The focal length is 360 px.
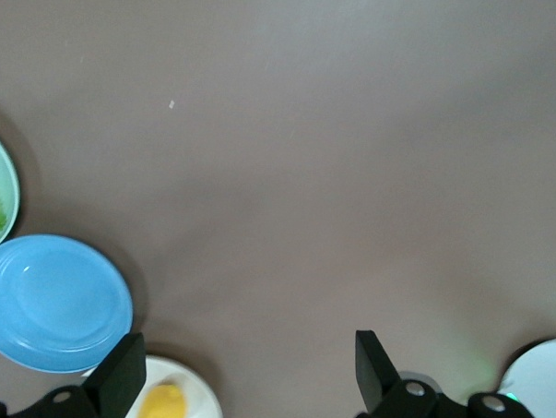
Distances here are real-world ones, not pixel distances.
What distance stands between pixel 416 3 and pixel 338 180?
21.6 cm

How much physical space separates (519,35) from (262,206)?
0.360 metres

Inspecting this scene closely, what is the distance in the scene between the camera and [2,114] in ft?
1.342

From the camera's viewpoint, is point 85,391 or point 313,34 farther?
point 313,34

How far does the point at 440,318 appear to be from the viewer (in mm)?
514

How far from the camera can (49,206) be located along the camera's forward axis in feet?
1.451

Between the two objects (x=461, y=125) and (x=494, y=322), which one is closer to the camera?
(x=461, y=125)

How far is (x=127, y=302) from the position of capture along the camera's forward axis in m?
0.459

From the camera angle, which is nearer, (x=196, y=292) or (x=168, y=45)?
(x=168, y=45)

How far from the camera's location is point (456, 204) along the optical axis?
466 millimetres

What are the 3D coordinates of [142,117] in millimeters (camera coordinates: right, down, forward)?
(-160, -108, 418)

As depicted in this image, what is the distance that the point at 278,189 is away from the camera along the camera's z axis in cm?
45.0

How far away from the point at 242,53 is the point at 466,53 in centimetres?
26.0

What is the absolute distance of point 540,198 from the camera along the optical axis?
1.538 ft

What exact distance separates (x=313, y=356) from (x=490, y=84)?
0.429 m

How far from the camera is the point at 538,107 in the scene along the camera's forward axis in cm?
43.4

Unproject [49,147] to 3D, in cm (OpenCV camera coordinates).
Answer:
(-27.5, -7.4, 42.3)

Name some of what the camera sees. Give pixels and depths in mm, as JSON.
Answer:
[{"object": "lemon", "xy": [162, 405], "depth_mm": 482}]
